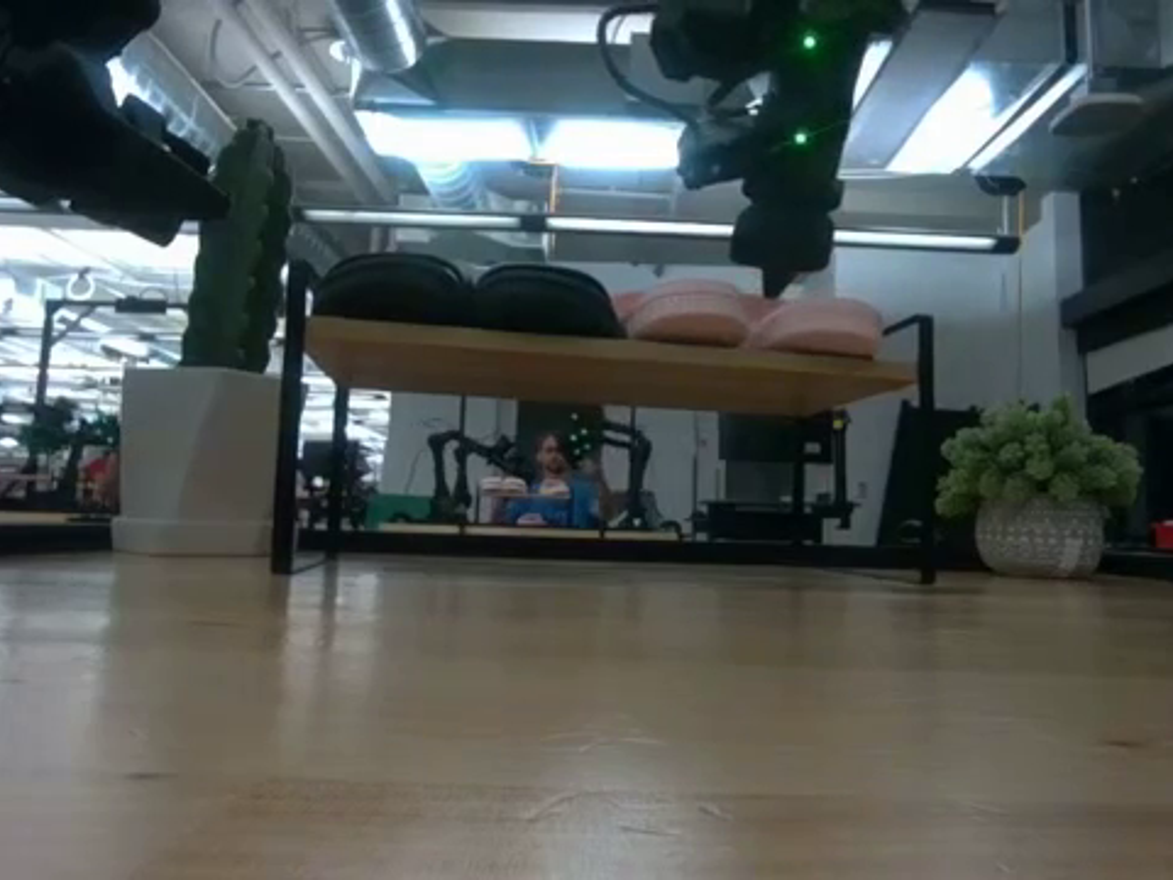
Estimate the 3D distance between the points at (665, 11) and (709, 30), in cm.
3.2
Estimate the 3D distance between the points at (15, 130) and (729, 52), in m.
0.381
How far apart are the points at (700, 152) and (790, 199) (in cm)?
7.0
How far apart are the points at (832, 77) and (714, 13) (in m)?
0.083
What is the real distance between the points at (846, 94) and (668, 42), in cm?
11.9
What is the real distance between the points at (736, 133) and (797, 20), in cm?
8.1
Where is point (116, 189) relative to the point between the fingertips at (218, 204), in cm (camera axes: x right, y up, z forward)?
-3.6, 0.2, -1.3
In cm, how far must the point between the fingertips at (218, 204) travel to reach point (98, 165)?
4.7
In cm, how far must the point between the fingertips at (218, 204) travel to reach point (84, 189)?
5.0
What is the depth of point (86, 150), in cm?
33.1
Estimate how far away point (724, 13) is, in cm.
49.4
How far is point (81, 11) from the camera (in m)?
0.348
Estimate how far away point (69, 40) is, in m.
0.354
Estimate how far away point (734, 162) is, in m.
0.538
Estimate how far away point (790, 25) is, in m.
0.480
